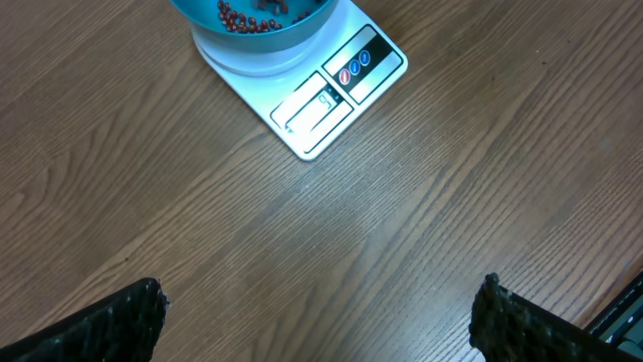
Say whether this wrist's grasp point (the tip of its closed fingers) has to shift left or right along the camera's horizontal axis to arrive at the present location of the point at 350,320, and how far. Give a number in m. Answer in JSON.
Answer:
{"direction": "right", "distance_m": 0.028}

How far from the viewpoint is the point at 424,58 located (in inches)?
13.87

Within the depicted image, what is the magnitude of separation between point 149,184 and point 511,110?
392mm

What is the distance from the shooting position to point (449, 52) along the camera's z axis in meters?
0.353

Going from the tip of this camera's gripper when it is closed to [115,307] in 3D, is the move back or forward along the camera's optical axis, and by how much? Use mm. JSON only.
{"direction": "back", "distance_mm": 21}

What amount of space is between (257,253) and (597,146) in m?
0.368

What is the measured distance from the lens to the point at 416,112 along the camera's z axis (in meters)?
0.345

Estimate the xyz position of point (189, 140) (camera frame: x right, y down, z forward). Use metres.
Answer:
(-0.143, -0.044, 0.349)

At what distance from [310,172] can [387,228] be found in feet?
0.318

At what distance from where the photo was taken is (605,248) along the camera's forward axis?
323 mm

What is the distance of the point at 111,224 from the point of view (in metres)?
0.340

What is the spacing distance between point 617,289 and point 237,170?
0.398 m

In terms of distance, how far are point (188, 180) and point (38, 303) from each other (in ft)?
0.646

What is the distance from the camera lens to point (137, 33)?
36.7 centimetres

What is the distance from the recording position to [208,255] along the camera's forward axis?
334mm

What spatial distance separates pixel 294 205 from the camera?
0.337 meters

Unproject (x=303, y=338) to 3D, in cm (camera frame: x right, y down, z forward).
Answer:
(-1.8, 15.5, 32.1)

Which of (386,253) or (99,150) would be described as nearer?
(386,253)

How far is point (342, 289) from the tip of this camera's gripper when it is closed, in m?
0.243

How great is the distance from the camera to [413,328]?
0.319 metres

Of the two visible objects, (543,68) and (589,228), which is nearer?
(589,228)

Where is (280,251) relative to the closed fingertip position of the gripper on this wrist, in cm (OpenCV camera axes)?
(-4.1, 3.7, 23.7)

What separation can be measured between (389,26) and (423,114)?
4.15 inches

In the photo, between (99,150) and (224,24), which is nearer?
(224,24)

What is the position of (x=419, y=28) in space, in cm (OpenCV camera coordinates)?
(10.6, -16.8, 35.7)
